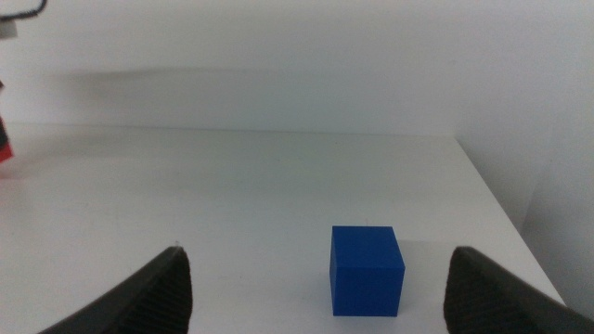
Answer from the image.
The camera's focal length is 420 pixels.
- Determine the axial distance between the fingertips and the blue cube located at (366, 256). No need to be exact.
- 17 cm
- Is it a move to the right to line the TCP up with the blue cube located at (366, 256)? Reply YES or NO.
- YES
